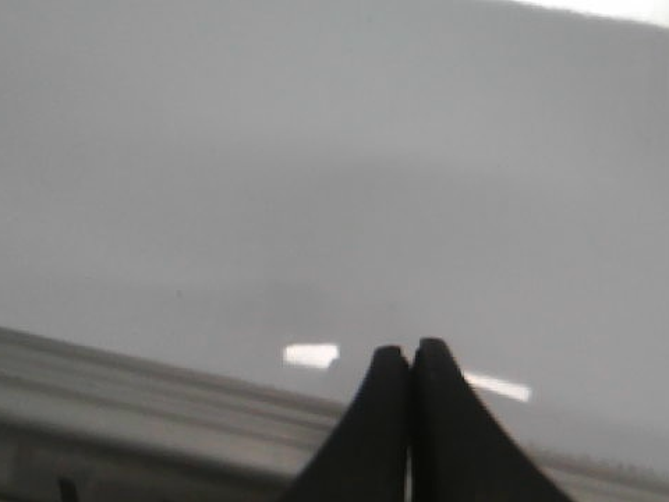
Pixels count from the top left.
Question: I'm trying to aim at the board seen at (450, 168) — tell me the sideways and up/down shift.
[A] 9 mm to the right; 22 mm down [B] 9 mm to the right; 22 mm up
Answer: [B]

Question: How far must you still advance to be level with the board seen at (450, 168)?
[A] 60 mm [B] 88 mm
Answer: [A]

